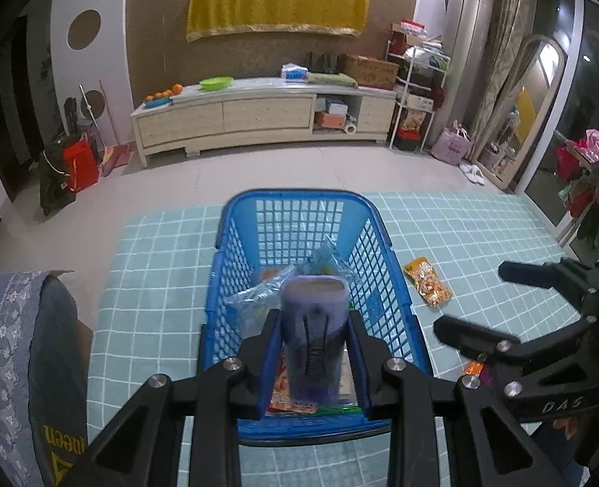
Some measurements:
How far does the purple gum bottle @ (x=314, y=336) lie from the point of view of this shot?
Roughly 101mm from the viewpoint.
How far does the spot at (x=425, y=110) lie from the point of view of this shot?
Roughly 1436mm from the viewpoint.
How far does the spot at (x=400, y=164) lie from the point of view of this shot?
Roughly 1533mm from the viewpoint.
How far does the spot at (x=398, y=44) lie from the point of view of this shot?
Roughly 1268mm from the viewpoint.
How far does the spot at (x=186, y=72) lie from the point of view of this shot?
Roughly 1274mm from the viewpoint.
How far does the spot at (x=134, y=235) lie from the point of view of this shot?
Roughly 397mm from the viewpoint.
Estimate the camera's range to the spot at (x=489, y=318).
I'd say 325mm.
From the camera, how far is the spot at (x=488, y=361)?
Looks like 80mm.
